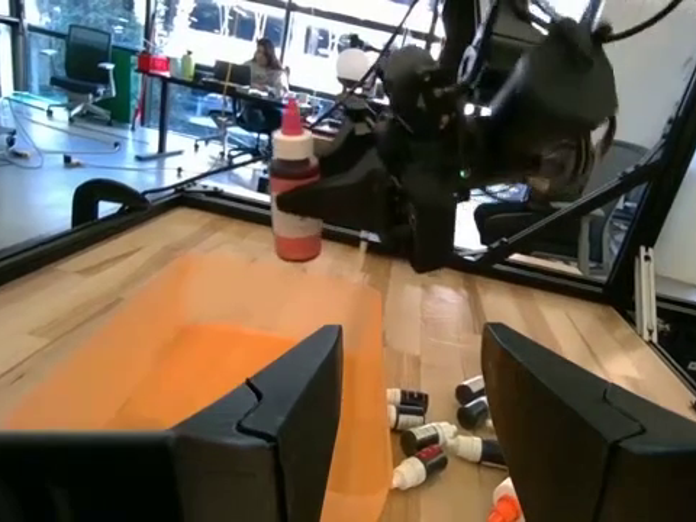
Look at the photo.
How far is the bottle at [293, 166] displaced sideways from the gripper fingers? Answer in m. Answer in JSON. Use signs: + is right.
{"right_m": -0.065}
Along the gripper's pointing direction, would the bottle at [293, 166] lie beyond a 0.092 m advance? Answer in JSON.
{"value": true}
Is moving up or moving down in the wrist cam view what aims the gripper at the bottle at [293, 166]? Answer in JSON.
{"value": "up"}
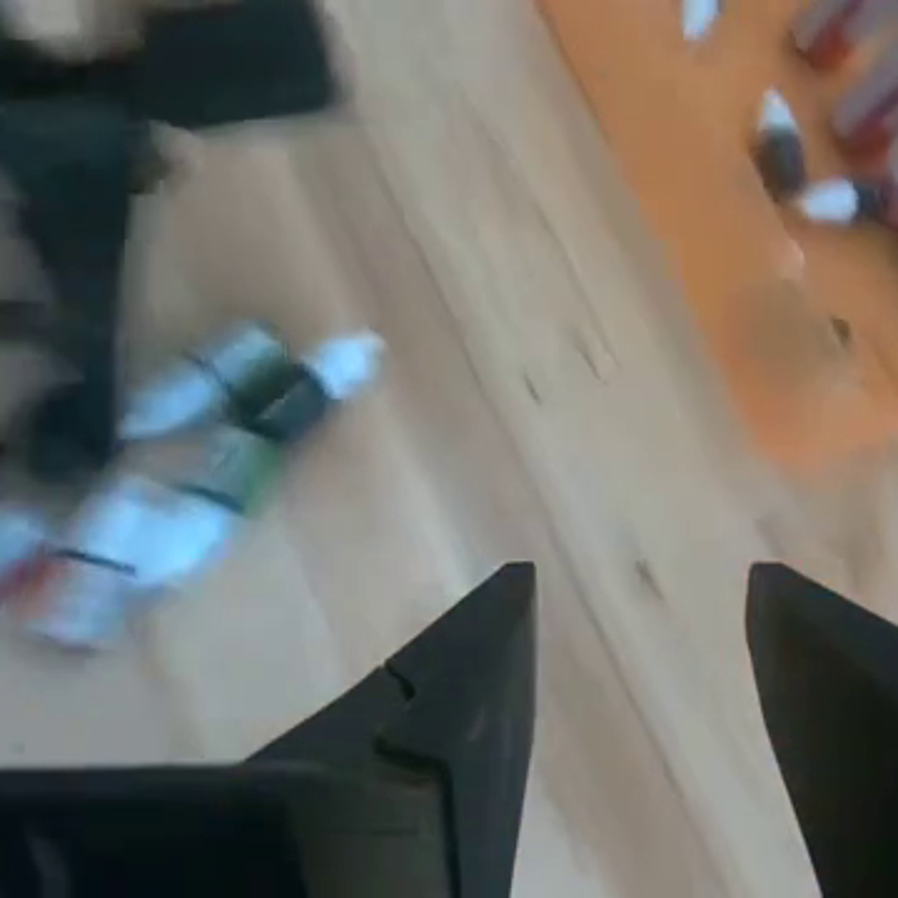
How far is the orange tray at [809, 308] displaced sideways from the gripper fingers? Answer in m. Answer in JSON. Positive means right.
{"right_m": 0.068}
Along the gripper's pointing direction, would the orange tray lie beyond a 0.4 m advance? Answer in JSON.
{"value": false}
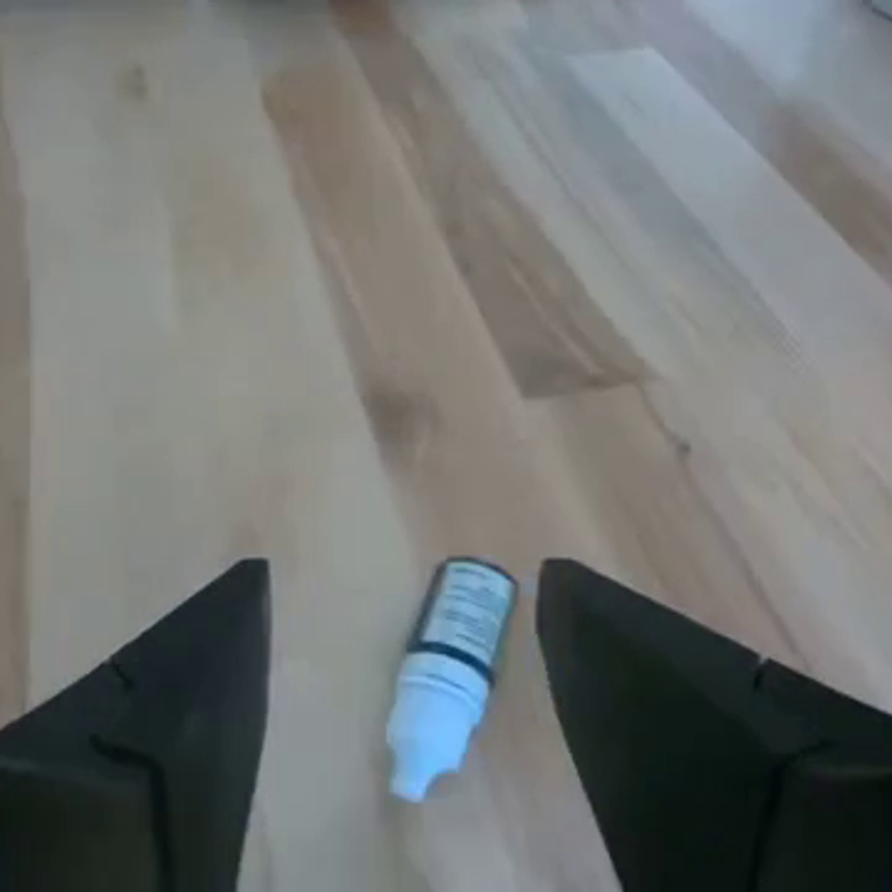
How far is the vial displaced sideways from the gripper fingers? Answer in m. Answer in JSON. Count right as positive.
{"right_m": 0.013}
Along the gripper's pointing direction, would the vial lie beyond a 0.02 m advance? Answer in JSON.
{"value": true}
